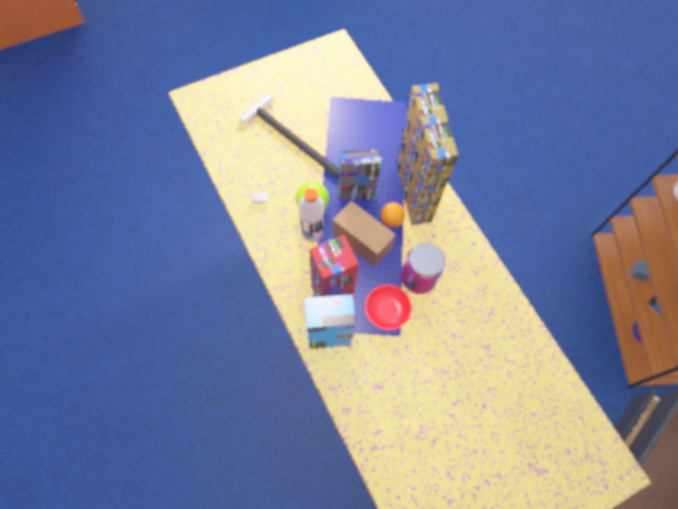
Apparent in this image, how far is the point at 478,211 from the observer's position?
227.3 centimetres

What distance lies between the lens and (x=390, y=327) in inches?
49.41

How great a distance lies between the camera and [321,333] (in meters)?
1.133

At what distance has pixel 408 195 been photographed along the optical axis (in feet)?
4.480

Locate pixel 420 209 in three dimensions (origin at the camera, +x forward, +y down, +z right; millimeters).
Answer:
(1312, -107, 197)

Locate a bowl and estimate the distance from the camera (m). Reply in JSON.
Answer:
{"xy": [388, 307], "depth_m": 1.288}

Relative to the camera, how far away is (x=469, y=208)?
2278 millimetres

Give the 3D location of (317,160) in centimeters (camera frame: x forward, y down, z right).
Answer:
(143.3, -24.3, -5.5)

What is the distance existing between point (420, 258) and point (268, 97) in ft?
2.091

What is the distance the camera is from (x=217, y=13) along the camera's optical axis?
267.7 centimetres

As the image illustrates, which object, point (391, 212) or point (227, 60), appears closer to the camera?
point (391, 212)

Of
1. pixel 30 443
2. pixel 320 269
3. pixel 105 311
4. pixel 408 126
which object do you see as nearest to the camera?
pixel 320 269

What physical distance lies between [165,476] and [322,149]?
1.200 meters

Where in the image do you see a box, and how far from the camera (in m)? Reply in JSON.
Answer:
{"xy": [332, 268], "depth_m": 1.090}

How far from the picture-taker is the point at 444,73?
2.570 metres

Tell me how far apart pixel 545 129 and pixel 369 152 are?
1495 millimetres

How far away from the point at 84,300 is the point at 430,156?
1520mm

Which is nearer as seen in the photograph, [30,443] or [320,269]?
[320,269]

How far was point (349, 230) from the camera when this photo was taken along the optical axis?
128.6cm
